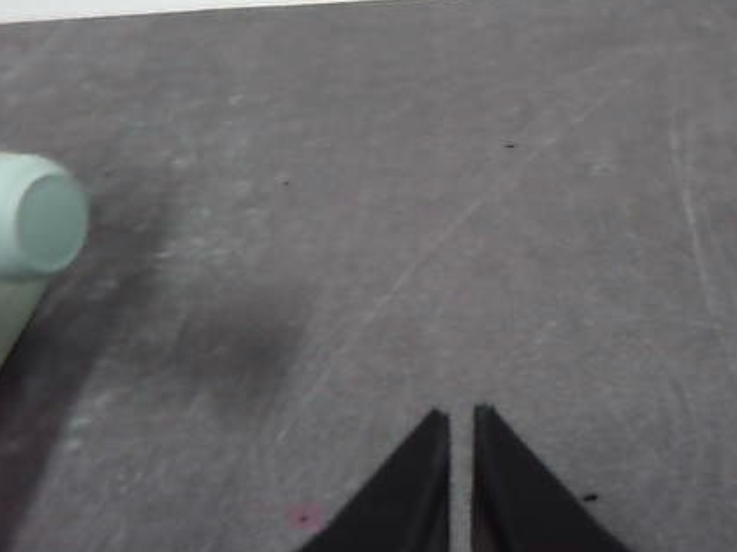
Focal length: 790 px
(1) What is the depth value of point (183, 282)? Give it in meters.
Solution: About 0.368 m
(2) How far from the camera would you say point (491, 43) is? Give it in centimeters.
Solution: About 57.8 cm
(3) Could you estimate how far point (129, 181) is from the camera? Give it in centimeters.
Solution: About 44.9 cm
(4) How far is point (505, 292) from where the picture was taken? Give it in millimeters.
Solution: About 338 mm
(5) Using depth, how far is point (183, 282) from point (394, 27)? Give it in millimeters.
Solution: About 341 mm
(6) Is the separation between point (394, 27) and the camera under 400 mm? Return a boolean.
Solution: False
